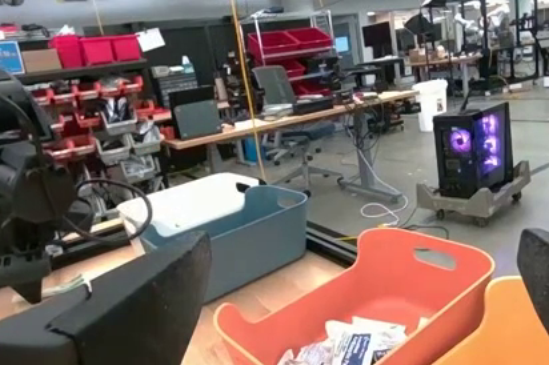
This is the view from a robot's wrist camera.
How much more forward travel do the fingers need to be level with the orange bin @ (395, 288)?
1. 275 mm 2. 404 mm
1. 275 mm
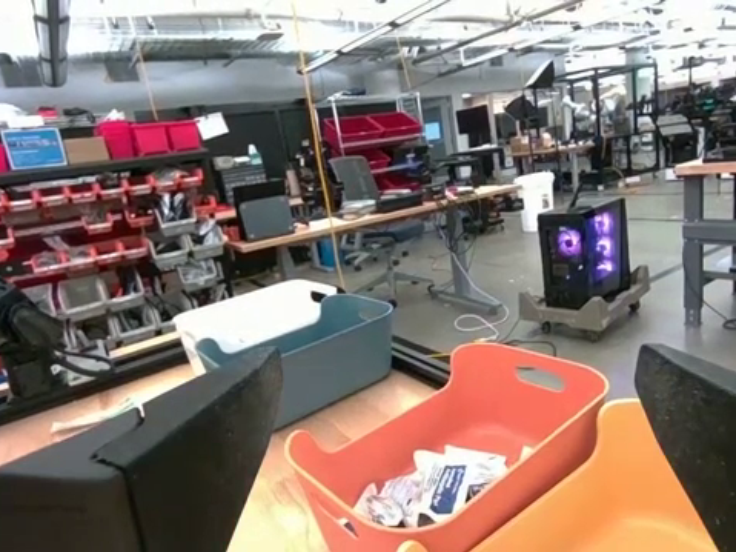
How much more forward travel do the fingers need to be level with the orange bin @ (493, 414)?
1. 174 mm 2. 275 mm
2. 275 mm
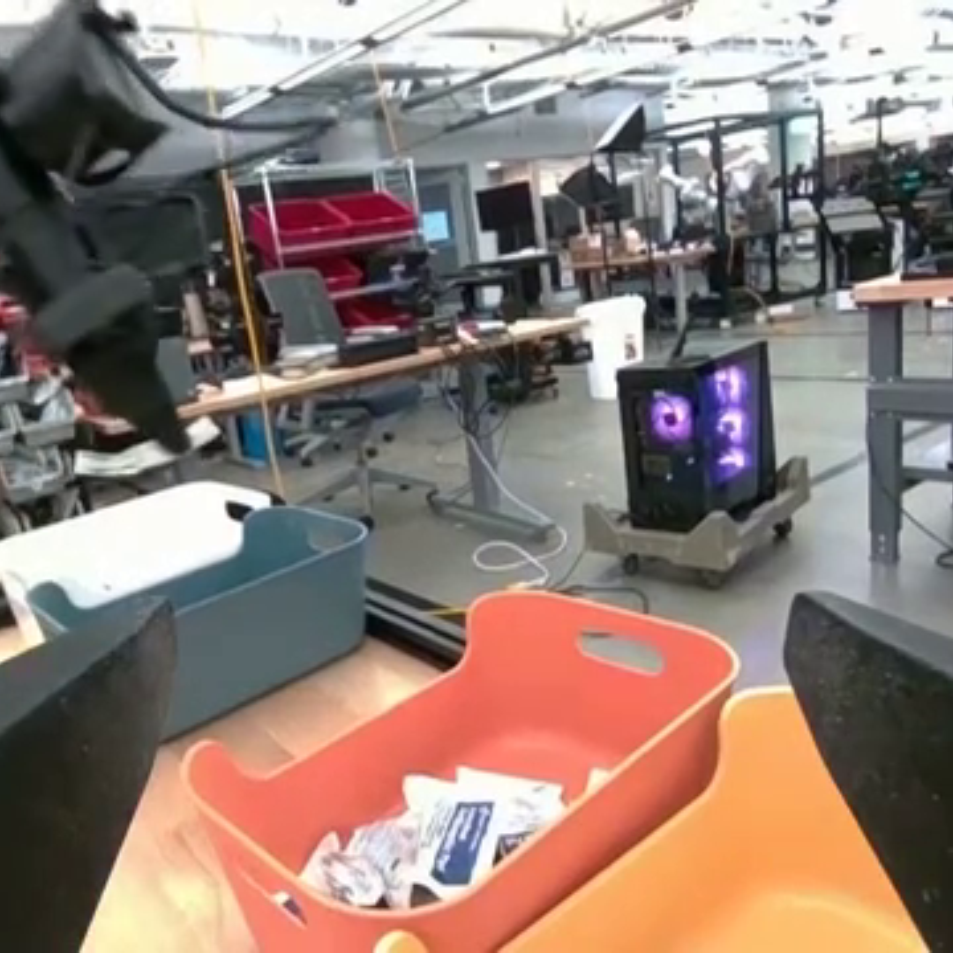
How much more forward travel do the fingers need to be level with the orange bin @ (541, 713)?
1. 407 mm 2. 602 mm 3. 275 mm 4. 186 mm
3. 275 mm
